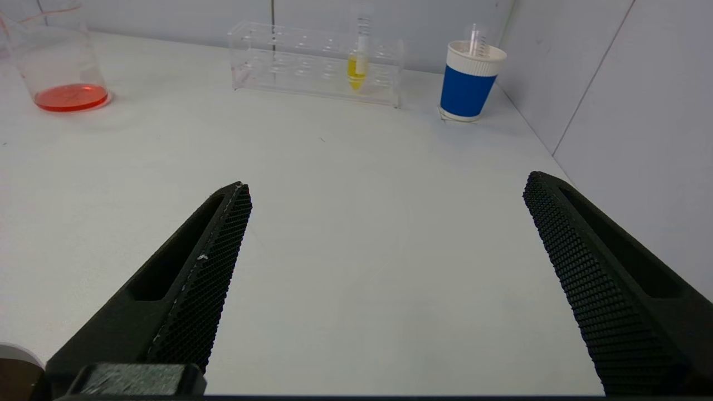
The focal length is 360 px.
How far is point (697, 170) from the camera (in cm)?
27.2
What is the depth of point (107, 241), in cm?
27.2
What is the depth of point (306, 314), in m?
0.244
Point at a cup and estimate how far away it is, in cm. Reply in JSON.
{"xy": [471, 70], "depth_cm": 46.0}
